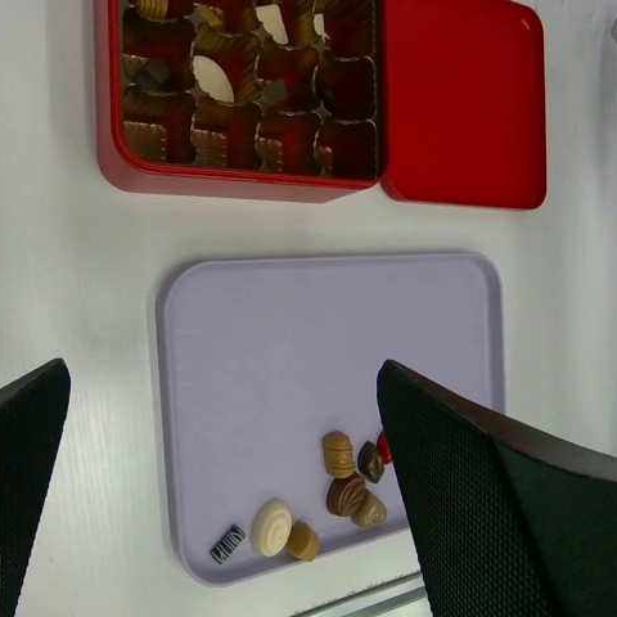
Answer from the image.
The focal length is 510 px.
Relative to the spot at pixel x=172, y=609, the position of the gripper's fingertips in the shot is higher.
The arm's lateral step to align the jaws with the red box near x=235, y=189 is 0.006 m right.
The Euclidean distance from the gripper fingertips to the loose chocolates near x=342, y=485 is 0.266 m.
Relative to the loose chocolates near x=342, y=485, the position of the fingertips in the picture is higher.
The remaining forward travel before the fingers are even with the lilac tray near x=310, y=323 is 0.152 m.
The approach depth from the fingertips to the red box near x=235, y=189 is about 0.186 m.
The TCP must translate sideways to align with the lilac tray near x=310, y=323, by 0.062 m right.
